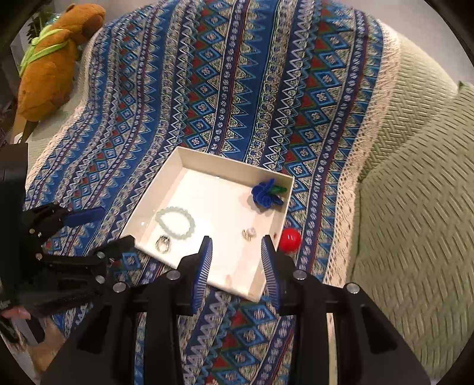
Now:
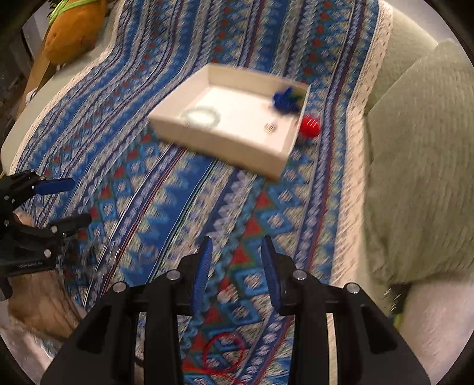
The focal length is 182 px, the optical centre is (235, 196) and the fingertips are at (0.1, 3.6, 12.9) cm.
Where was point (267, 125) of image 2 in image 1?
[245, 230]
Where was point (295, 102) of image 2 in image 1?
[278, 196]
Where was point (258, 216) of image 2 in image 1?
[234, 332]
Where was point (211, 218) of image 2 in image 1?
[194, 335]
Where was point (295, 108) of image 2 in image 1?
[277, 202]
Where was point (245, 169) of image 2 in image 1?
[221, 290]
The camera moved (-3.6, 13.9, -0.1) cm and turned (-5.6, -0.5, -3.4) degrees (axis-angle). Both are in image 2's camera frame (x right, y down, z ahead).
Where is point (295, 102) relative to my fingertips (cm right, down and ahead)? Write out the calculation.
Match in image 1: (278, 196)
Lens distortion: too large to triangulate
Depth by eye ≈ 26.8 cm
Right of the camera ≈ 10.2 cm
Down from the camera ≈ -16.0 cm
From the fingertips = (right, down, depth) - fingertips = (10.2, -16.0, 26.8) - (0.1, 3.6, 12.9) = (10.1, -19.6, 13.9) cm
Between the fingers? no
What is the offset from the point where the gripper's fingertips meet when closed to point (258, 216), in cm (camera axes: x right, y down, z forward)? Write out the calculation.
Match in image 1: (234, 332)
Lens distortion: too large to triangulate
Depth by eye ≈ 20.9 cm
Right of the camera = (x - centre x) * depth / focal length = (258 - 235) * 20.9 / 182 = 2.6 cm
Down from the camera = (y - centre y) * depth / focal length = (216 - 196) * 20.9 / 182 = 2.3 cm
From the fingertips = (right, down, depth) - fingertips = (2.6, 2.3, 20.9) - (0.1, 3.6, 12.9) = (2.5, -1.3, 8.0) cm
Between the fingers? no
